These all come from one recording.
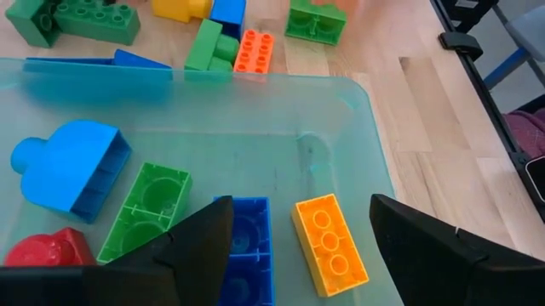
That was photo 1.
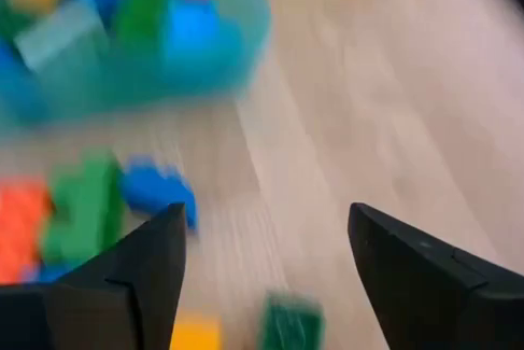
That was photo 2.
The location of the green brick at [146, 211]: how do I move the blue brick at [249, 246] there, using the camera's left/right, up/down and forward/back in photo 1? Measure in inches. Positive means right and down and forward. -2.5, -0.7, +0.3
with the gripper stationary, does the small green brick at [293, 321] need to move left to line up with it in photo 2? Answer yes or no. yes
